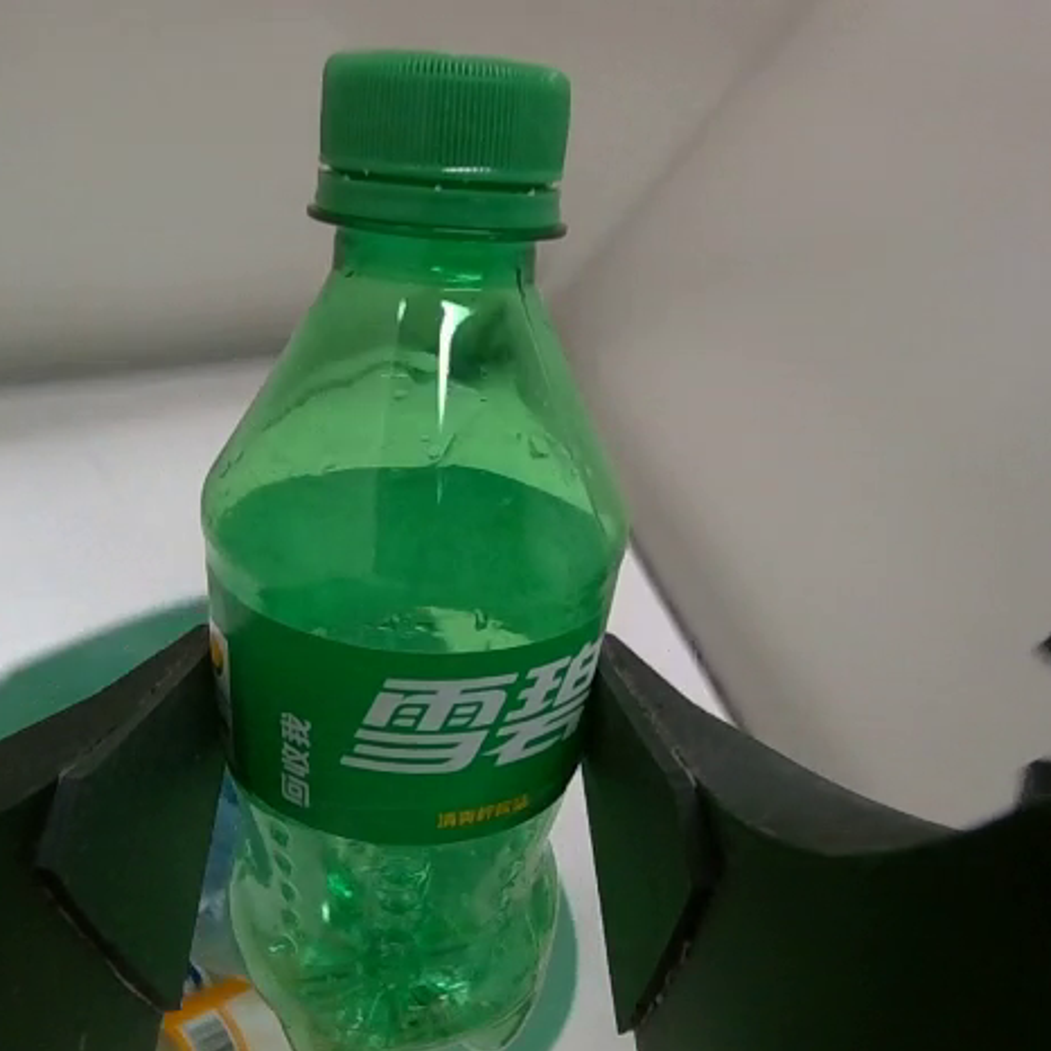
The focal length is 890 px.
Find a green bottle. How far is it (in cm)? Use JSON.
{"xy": [416, 528], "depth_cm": 10.4}
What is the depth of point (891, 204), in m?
0.657
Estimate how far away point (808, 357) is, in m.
0.735
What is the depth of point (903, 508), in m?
0.702
